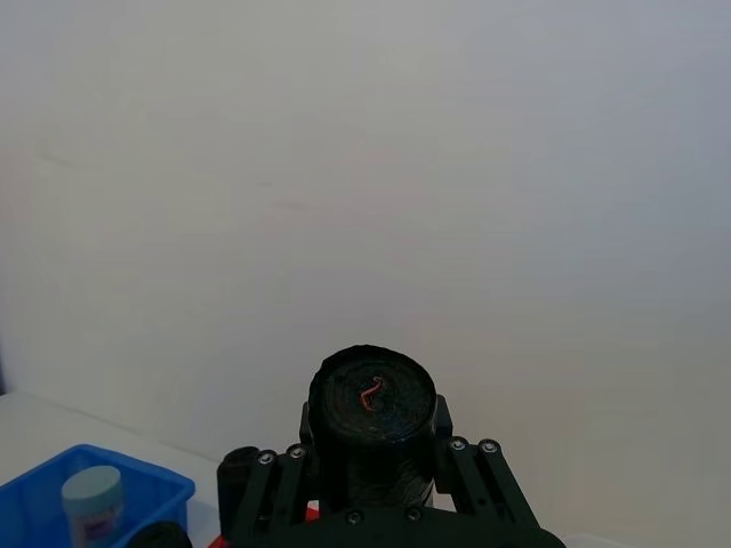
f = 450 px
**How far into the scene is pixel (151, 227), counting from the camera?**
Approximately 57.5 cm.

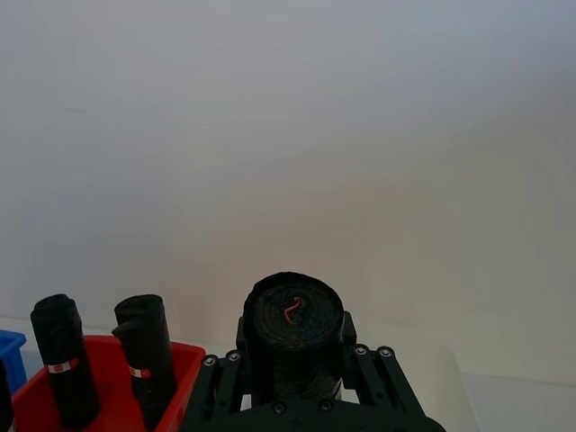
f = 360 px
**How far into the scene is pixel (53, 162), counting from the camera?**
Approximately 50.2 cm.

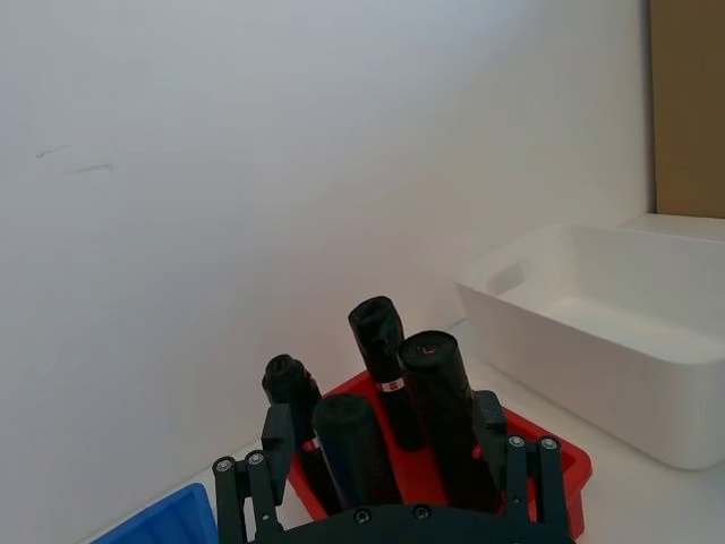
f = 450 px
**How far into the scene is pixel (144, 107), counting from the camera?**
Approximately 42.7 cm.

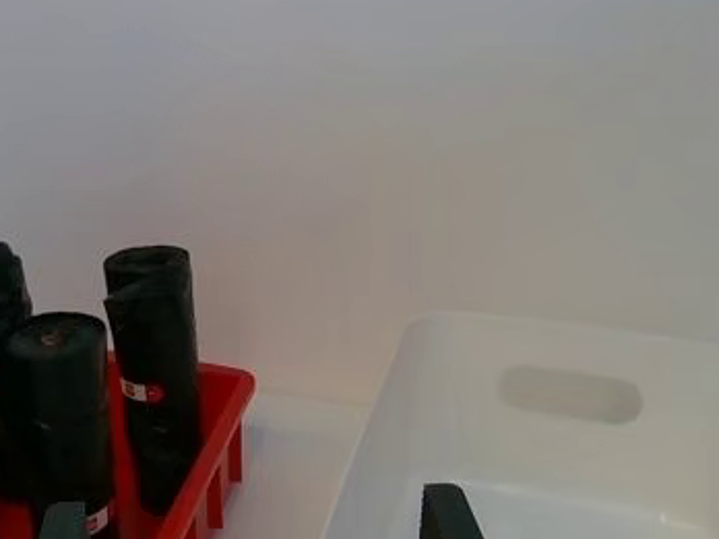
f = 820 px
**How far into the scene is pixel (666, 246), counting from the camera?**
Approximately 54.6 cm.

